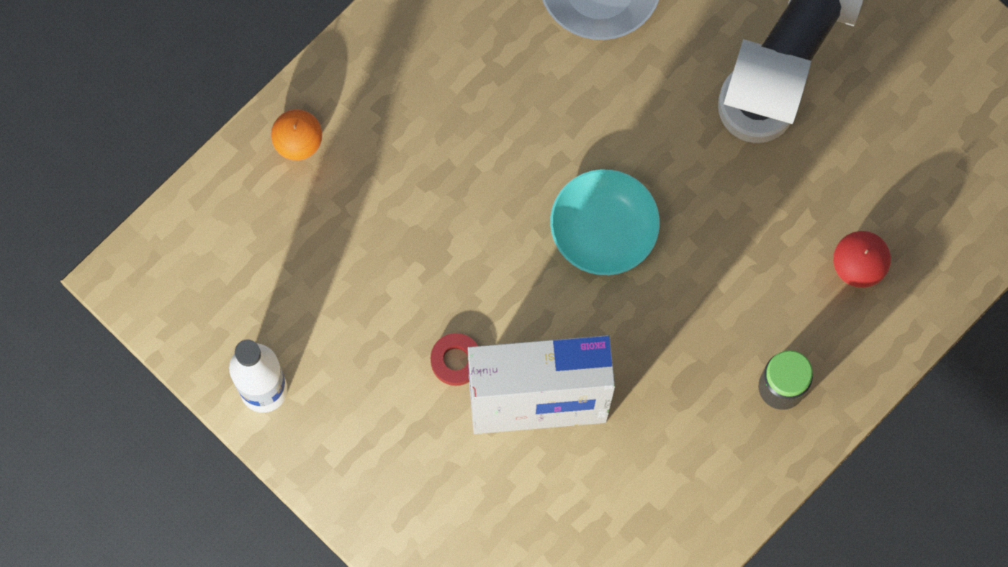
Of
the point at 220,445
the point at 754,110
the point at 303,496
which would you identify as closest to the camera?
the point at 754,110

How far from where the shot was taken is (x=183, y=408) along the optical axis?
3.961m

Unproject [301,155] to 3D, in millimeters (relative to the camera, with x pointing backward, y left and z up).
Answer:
(-3317, 259, 163)

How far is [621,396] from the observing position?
3.287 metres

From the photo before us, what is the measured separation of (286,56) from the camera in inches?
161.12

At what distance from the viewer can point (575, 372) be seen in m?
3.046

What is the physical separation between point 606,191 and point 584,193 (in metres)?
0.029

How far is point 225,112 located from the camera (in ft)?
13.355

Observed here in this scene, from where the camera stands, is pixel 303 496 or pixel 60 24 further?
pixel 60 24

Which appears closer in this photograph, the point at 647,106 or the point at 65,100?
the point at 647,106

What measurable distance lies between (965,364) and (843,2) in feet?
3.500

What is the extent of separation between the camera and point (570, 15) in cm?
339.3

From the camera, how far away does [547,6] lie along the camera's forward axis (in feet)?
11.093

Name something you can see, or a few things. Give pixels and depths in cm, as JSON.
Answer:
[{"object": "jar", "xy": [785, 380], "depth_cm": 319.3}]

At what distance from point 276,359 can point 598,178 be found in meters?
0.492

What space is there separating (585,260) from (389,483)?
379mm

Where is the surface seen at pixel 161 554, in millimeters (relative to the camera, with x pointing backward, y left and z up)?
(-3909, 516, -409)

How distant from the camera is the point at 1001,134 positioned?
11.054 feet
